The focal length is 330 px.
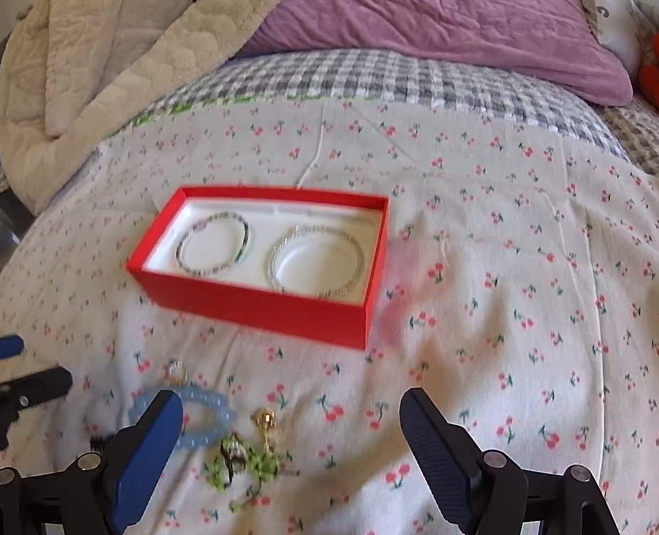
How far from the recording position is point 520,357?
186 millimetres

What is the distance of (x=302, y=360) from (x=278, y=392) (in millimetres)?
27

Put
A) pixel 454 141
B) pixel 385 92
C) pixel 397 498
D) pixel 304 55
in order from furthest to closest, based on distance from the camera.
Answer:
pixel 304 55 > pixel 385 92 > pixel 454 141 > pixel 397 498

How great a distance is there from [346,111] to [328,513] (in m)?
0.38

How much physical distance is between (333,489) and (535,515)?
132mm

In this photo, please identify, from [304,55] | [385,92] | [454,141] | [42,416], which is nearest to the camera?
[42,416]

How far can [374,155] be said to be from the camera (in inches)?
13.59

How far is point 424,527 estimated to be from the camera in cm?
14.0

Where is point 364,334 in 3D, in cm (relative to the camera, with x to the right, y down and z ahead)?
(2.2, 4.1, 19.8)

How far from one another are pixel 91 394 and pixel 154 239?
5.57 inches

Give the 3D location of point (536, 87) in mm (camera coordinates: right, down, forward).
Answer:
(331, -292, 390)

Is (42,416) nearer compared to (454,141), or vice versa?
(42,416)

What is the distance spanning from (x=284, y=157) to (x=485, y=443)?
1.098 feet

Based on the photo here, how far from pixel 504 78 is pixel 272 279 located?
1.581 ft

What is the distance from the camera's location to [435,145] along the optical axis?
1.091 feet

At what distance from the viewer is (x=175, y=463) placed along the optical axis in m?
0.17

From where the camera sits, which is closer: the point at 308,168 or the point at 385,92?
the point at 308,168

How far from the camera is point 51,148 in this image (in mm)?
485

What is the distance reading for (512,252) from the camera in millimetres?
244

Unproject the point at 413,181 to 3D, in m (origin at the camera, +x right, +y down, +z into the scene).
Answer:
(0.078, -0.081, 0.294)

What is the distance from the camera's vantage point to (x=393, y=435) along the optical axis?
0.568ft

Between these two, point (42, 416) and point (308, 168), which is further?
point (308, 168)

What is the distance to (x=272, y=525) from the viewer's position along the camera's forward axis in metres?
0.15
